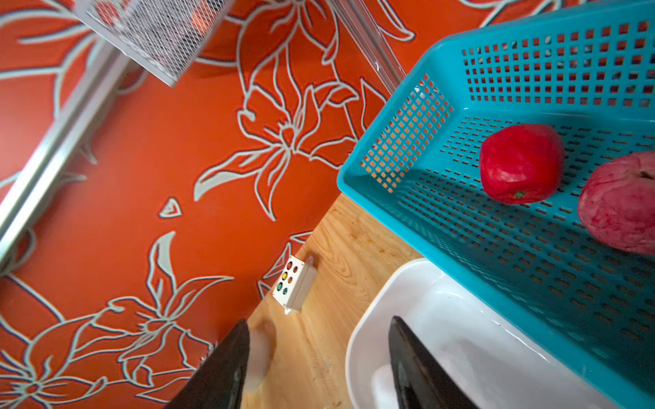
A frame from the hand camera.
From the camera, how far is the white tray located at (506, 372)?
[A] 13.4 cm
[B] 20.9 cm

B

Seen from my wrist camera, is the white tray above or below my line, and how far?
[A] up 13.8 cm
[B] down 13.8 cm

B

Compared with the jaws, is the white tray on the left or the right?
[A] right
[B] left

A

